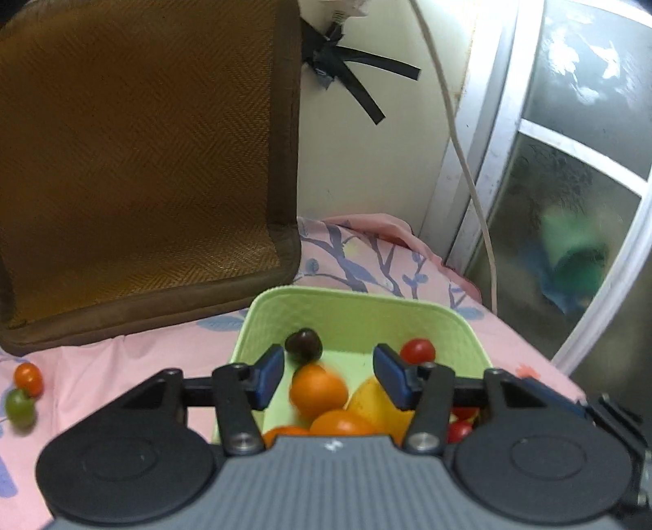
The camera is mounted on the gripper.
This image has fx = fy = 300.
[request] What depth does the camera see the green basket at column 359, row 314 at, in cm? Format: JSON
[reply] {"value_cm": 24.8}
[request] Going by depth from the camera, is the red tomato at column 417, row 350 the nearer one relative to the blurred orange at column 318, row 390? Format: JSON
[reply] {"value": false}
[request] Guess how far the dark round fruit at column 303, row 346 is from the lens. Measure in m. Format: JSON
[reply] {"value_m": 0.223}
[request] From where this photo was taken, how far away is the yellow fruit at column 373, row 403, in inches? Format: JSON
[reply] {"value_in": 6.3}
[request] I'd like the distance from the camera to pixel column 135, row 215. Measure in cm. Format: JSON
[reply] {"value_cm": 24.4}
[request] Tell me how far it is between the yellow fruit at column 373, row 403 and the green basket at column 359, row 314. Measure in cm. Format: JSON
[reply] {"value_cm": 9.7}
